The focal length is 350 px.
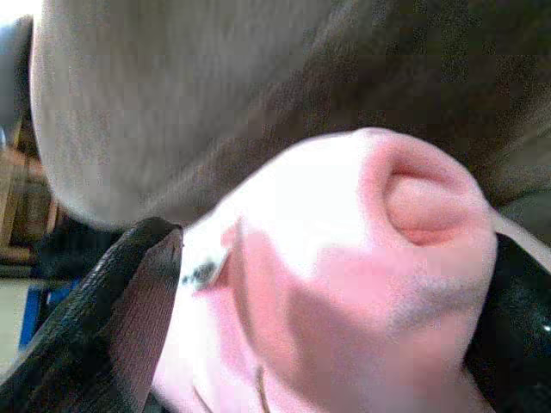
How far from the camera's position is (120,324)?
0.065m

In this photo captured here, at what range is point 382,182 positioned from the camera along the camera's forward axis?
75mm

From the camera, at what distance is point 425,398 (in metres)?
0.073

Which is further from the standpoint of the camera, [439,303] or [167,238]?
[167,238]

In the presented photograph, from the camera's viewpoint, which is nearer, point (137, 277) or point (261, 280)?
point (137, 277)

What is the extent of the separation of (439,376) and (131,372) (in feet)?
0.207

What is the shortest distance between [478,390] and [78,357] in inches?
3.16

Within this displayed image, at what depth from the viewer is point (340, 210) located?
0.075 metres

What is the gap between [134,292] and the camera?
7.0 centimetres

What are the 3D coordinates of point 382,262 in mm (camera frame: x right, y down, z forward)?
(21, 12, 68)

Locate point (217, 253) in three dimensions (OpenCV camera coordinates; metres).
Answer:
(-0.020, 0.017, 0.121)

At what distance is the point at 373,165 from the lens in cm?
7.5

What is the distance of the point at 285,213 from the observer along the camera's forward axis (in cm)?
8.9

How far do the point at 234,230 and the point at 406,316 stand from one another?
0.201 ft

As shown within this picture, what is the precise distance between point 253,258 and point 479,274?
0.055 metres

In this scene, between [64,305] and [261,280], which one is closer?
[64,305]

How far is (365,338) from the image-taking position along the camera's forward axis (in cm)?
7.1

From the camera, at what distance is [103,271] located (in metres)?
0.068

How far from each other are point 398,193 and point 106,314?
0.203ft

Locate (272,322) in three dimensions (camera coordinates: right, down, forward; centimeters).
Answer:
(0.0, 3.0, 8.9)

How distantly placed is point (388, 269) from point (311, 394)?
0.039 meters
